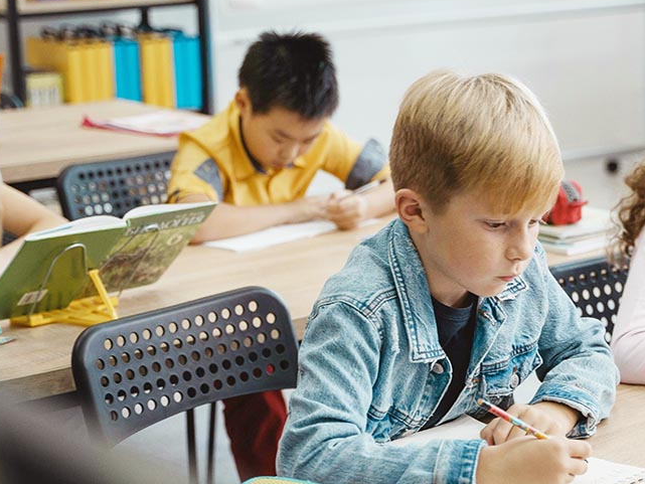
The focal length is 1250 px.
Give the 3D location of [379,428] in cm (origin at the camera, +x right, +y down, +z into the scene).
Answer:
(6, 19, 131)

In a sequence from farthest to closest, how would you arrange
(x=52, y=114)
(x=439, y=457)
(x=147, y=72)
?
(x=147, y=72)
(x=52, y=114)
(x=439, y=457)

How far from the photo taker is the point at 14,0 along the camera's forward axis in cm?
436

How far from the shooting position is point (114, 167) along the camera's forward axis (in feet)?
8.77

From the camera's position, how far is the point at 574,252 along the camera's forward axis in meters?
2.26

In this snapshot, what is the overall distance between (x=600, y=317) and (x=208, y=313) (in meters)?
0.63

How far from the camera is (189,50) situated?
4.85 m

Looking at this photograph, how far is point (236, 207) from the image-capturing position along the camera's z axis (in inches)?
99.7

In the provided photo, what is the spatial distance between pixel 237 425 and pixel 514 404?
1.02 m

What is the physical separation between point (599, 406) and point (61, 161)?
1873mm

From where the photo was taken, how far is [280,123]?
103 inches

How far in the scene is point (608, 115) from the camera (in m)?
6.21

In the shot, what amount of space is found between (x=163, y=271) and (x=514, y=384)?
83 cm

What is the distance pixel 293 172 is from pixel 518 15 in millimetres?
3285

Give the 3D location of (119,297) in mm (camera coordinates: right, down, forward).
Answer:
(-332, 91, 2094)

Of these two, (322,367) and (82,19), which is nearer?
(322,367)

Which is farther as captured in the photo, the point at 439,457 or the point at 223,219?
the point at 223,219

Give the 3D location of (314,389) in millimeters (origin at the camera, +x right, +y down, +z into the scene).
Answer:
(-8, 144, 1222)

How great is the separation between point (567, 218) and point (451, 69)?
1.05 m

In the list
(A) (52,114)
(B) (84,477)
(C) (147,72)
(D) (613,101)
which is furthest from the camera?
(D) (613,101)

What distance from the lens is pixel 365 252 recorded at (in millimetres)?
1339

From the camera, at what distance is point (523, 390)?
168 cm

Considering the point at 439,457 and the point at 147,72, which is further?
the point at 147,72
